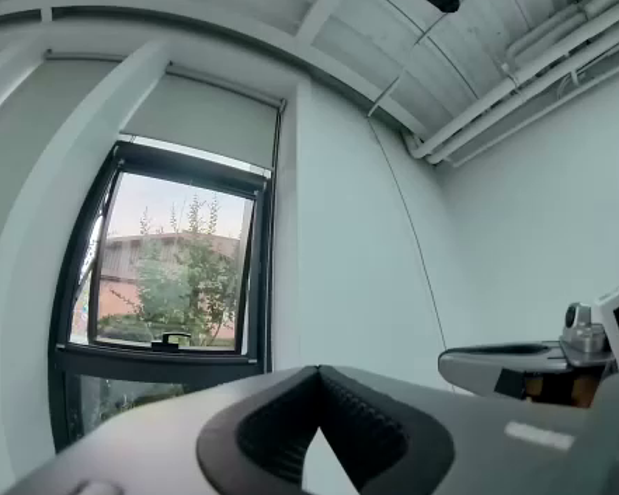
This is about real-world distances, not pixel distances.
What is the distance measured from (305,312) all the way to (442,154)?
5.900 ft

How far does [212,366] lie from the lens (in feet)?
2.105

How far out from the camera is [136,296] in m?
0.743

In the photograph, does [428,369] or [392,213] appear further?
[392,213]

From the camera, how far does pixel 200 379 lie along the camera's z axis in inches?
23.83

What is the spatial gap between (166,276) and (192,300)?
0.157 meters

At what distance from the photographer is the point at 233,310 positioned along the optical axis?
0.926 metres

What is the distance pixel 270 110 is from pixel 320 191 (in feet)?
2.701

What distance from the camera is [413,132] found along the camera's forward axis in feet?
5.314

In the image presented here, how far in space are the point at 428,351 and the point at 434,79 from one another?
6.349ft

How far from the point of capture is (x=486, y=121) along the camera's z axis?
47.33 inches

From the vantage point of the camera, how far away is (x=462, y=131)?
137.4 centimetres

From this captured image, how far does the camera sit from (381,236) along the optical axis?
932 millimetres

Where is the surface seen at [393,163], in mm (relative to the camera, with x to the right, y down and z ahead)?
(582, -597, 1380)

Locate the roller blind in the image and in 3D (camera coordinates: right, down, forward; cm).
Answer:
(221, 119), at (-47.0, -68.3, 100.8)

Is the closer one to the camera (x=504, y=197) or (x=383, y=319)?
(x=383, y=319)

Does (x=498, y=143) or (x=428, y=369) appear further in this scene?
(x=498, y=143)

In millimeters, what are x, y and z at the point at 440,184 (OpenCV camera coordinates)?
(1261, -635, 1838)
